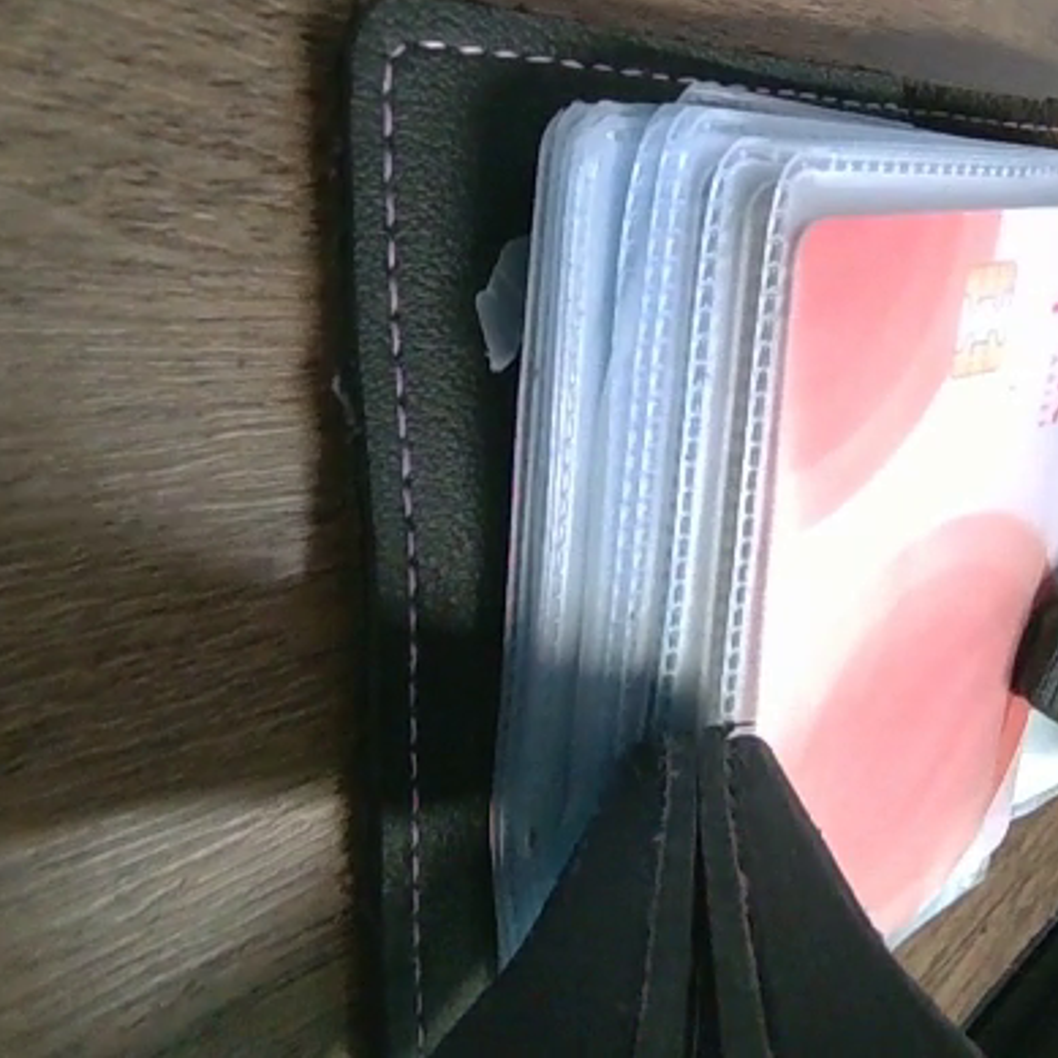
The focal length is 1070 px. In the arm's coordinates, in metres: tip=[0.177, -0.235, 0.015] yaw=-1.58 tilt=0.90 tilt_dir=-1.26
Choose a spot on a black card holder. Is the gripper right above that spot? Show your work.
Black card holder: pixel (458, 85)
Where the gripper would land: (597, 758)
Error right in the image ~ -0.017 m
Error up in the image ~ 0.061 m
Image right, in the arm's axes = (cos(yaw), sin(yaw)) = (cos(-1.58), sin(-1.58)) = (-0.009, -1.000)
Image up, in the arm's axes = (-sin(yaw), cos(yaw)) = (1.000, -0.009)
Move = error right * image right + error up * image up = -0.017 * (-0.009, -1.000) + 0.061 * (1.000, -0.009) = (0.061, 0.016) m
Goal = tip + move = (0.177, -0.235) + (0.061, 0.016) = (0.238, -0.219) m
Length of the move = sqrt(0.061**2 + 0.016**2) = 0.063 m
Lined up (within 0.02 m)? 0.063 >= 0.02, so no
